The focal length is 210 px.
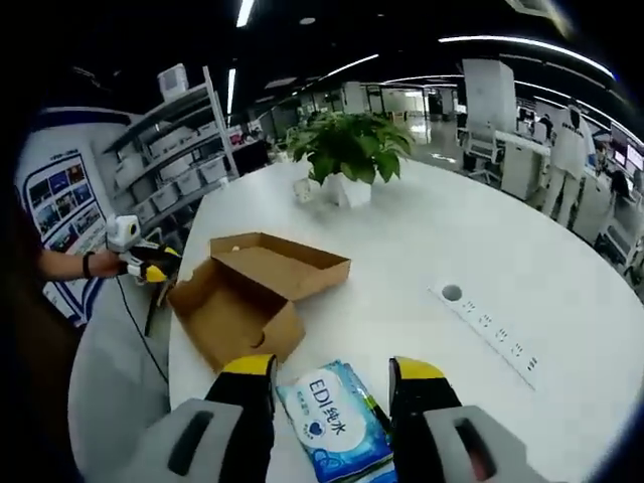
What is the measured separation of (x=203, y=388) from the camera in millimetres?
281

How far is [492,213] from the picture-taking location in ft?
1.716

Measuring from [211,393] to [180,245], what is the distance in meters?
2.531

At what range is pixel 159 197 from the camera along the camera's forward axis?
63.57 inches

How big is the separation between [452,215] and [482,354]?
1.389ft

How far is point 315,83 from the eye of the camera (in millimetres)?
4585

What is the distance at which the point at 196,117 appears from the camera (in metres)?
2.220

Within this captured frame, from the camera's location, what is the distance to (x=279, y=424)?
0.762 ft

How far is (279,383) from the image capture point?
286 mm

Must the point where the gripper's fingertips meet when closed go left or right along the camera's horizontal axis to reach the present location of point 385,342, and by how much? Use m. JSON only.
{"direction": "right", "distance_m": 0.072}

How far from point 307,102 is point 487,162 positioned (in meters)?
5.164

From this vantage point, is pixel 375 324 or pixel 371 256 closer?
pixel 375 324

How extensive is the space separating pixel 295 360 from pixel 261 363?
0.825 ft

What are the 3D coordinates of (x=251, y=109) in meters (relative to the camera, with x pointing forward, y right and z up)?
(4.442, -2.271, 4.162)

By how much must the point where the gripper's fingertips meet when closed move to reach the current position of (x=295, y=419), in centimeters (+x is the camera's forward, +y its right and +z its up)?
(5.9, -5.4, -12.3)

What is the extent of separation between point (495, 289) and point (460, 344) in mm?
154

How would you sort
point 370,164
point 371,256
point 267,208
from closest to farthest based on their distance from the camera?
point 371,256, point 370,164, point 267,208

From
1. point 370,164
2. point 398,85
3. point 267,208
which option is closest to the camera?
point 370,164

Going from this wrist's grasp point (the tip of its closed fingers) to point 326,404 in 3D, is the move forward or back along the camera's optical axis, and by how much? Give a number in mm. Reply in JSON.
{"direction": "forward", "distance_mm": 70}

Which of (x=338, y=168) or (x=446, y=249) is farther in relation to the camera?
(x=338, y=168)

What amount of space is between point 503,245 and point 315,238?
509 mm

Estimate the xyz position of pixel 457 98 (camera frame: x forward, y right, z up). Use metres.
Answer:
(3.421, 3.059, 4.008)

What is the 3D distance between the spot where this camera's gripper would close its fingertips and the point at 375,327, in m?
0.226

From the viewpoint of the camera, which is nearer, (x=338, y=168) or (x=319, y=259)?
(x=319, y=259)

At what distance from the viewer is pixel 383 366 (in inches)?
11.09

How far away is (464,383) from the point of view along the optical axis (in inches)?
8.87

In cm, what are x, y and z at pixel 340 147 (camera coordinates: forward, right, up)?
(53.2, 2.0, 31.3)
